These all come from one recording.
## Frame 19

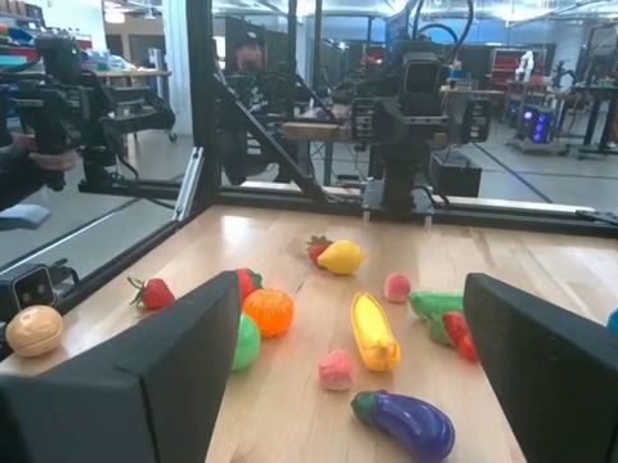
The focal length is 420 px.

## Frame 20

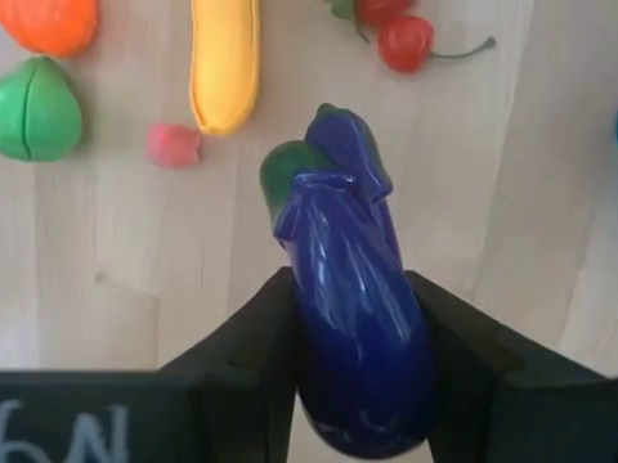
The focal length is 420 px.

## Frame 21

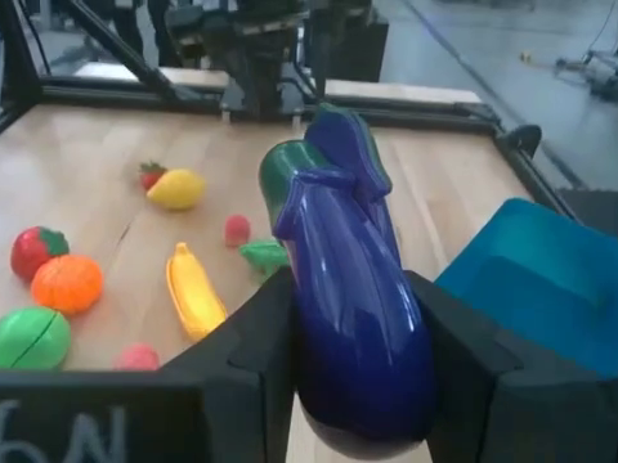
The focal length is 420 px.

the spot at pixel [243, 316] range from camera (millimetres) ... 76
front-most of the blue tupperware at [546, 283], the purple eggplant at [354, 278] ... purple eggplant
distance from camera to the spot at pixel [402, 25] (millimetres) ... 4229
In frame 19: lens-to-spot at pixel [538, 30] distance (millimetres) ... 4577
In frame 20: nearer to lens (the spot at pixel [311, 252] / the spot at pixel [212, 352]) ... spot at pixel [212, 352]
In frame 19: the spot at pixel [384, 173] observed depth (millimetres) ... 755
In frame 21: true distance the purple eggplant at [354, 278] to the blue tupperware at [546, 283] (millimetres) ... 414
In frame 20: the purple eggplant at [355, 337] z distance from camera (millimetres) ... 78
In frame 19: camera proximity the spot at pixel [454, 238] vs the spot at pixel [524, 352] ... spot at pixel [524, 352]
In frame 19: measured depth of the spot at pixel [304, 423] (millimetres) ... 312
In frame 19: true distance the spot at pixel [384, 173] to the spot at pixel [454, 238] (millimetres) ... 169
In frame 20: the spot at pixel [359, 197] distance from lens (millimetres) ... 96
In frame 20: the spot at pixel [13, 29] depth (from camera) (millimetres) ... 221
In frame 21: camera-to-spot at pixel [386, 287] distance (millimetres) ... 82
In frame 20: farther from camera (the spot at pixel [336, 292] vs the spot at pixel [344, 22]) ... spot at pixel [344, 22]
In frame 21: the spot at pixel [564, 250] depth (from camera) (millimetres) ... 407
